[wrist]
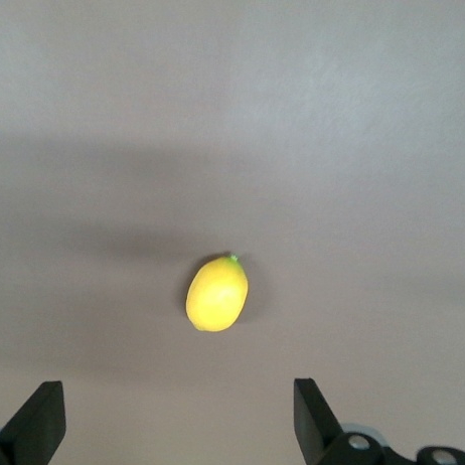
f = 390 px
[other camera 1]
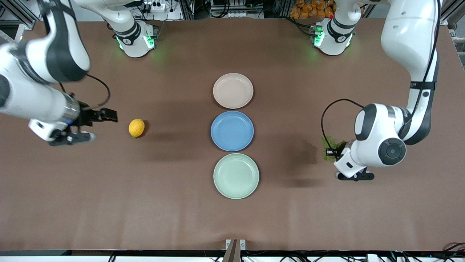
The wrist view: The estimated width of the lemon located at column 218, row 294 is 61 millimeters.
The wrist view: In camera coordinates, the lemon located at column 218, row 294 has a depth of 397 millimeters.
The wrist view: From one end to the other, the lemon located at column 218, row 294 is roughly 92 millimeters.
